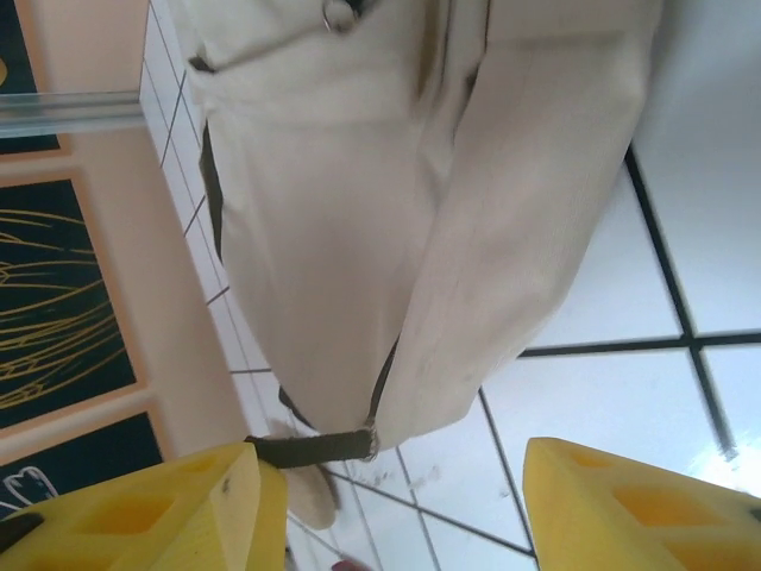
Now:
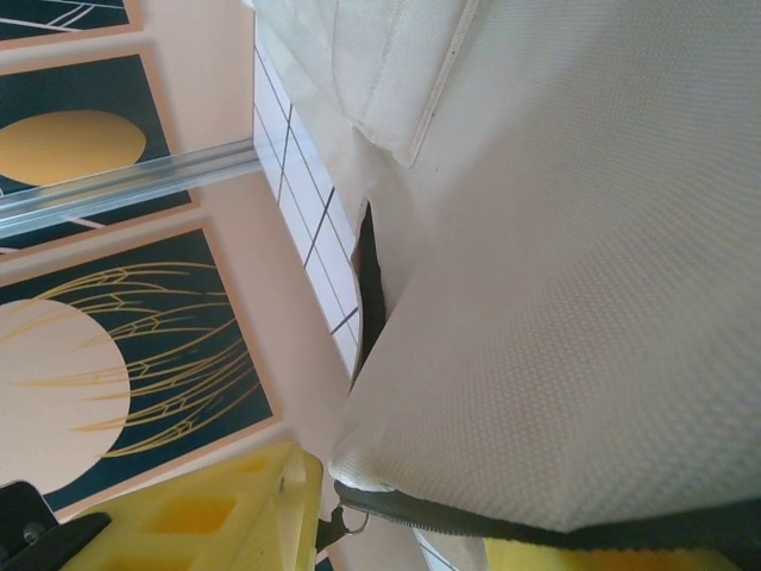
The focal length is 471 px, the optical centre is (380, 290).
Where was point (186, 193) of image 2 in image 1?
[53, 137]
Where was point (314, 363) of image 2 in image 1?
[186, 332]
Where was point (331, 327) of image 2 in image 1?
[206, 298]
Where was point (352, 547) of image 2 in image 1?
hidden
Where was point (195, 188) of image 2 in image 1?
[65, 134]
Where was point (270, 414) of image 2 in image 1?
[133, 381]
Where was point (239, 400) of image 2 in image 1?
[100, 365]
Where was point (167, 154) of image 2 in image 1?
[33, 90]
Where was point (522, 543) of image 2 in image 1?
on the gripper
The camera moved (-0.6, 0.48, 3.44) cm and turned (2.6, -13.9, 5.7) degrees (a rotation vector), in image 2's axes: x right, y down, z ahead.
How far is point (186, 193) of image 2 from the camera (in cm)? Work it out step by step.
Same point in image 1: (53, 137)
Lens distortion: small
With the camera's turn undone = (53, 137) rotated by (-2.6, 13.9, -5.7) degrees = (193, 201)
Disparity in y = 201 - 193 = 8 px, too small to triangulate
Estimated depth ≈ 72.9 cm
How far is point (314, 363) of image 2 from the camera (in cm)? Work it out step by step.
Same point in image 1: (186, 332)
Lens distortion: small
With the camera's turn undone = (186, 332) rotated by (-2.6, 13.9, -5.7) degrees = (315, 363)
Disparity in x = 315 - 314 = 1 px, too small to triangulate
Estimated depth ≈ 70.6 cm
